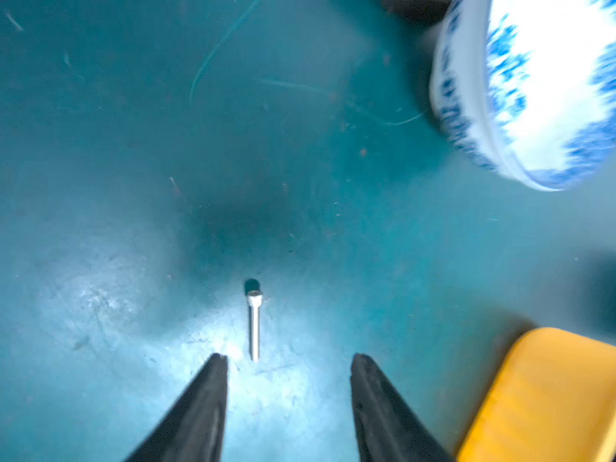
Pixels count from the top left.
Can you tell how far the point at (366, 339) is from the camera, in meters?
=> 0.164 meters
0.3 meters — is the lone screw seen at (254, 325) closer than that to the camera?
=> yes
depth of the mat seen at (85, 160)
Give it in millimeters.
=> 98 millimeters
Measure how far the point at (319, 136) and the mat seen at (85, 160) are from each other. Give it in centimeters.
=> 10.5 centimeters
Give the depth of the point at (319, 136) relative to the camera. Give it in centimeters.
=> 13.6 centimeters
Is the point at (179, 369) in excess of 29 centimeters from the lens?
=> no
